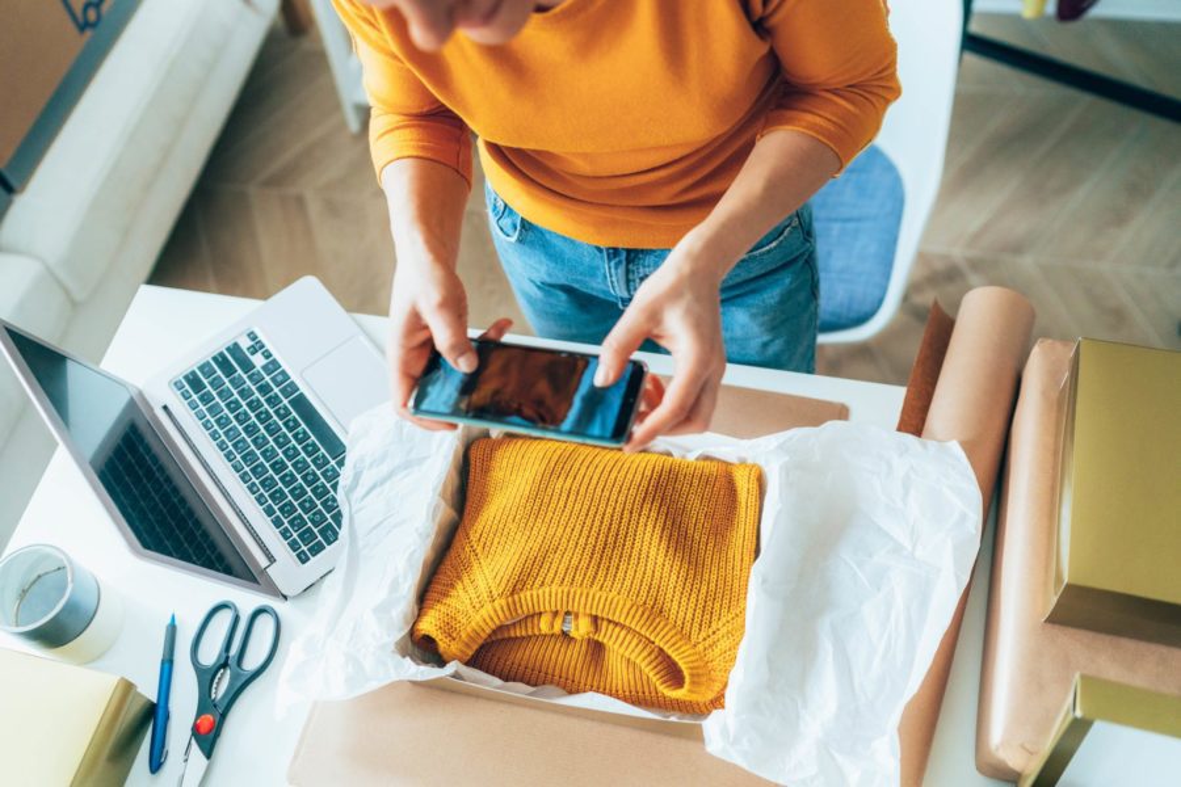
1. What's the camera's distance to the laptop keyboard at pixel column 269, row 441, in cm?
126.7 centimetres.
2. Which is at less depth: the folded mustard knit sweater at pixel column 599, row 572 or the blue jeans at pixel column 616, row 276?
The folded mustard knit sweater.
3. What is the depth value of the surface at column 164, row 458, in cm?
124.6 centimetres.
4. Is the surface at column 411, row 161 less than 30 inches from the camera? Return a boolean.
False
